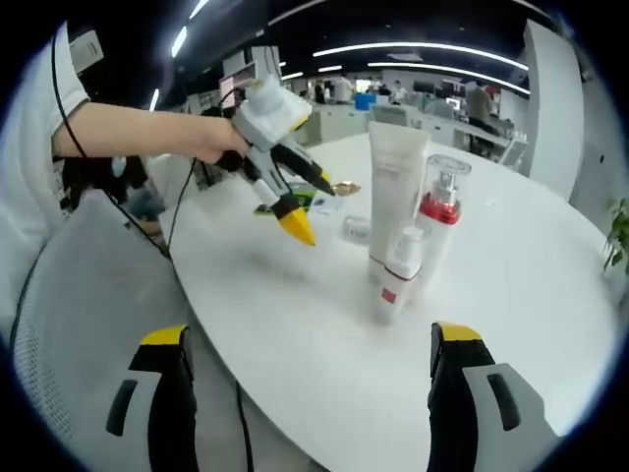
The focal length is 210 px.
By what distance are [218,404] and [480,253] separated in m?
0.436

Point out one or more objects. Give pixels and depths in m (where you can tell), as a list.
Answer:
- spray bottle (437,221): 0.154 m
- green packet (303,200)
- white tube (395,197): 0.186 m
- pump bottle (397,286): 0.166 m
- grey mesh chair (80,324)

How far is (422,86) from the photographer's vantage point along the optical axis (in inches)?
130.20

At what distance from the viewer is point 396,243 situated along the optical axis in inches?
6.08

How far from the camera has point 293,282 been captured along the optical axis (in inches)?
10.78

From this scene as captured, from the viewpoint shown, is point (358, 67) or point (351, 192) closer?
point (351, 192)

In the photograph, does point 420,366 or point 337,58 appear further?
point 337,58

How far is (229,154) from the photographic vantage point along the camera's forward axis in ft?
0.824

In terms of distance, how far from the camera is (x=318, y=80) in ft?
13.079

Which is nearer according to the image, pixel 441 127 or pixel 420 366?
pixel 420 366

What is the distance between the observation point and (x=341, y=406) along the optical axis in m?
0.144

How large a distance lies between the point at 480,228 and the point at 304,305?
0.369m

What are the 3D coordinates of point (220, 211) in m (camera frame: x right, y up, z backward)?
(-0.213, 0.059, -0.457)

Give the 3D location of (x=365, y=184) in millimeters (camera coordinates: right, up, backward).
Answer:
(133, 130, -492)

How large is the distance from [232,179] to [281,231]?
36.8 cm

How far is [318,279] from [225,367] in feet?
0.544

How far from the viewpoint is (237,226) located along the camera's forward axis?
39.6 centimetres

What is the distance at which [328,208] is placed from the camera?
1.357ft
